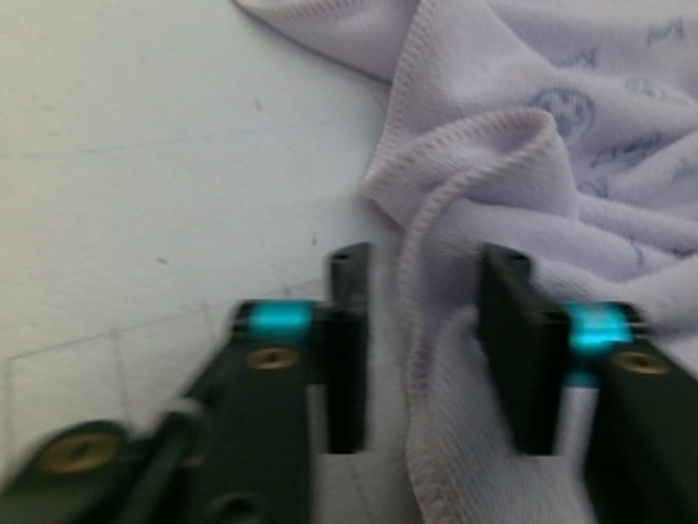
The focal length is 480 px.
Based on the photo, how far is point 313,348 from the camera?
3.00 inches

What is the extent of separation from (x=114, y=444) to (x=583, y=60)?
199 mm

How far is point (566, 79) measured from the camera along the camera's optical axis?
16.0cm

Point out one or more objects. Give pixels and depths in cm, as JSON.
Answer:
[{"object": "cloth", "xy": [624, 164], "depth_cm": 16.5}]

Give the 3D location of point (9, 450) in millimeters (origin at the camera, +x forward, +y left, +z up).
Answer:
(92, 63, -35)

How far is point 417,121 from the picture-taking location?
14.1cm

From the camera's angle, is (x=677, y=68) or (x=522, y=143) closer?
(x=522, y=143)

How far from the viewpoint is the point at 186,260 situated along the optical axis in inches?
4.77

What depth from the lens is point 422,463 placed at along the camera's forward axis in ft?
0.273

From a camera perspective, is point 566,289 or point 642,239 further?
point 642,239

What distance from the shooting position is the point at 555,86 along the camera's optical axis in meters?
0.158

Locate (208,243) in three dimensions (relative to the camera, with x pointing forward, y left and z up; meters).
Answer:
(0.125, 0.036, 0.005)

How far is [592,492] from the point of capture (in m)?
0.068

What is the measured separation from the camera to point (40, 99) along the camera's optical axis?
0.468ft

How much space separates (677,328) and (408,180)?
3.12 inches

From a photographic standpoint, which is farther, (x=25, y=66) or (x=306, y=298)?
(x=25, y=66)

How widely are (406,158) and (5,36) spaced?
13.5 centimetres

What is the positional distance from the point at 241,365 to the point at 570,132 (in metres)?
0.142
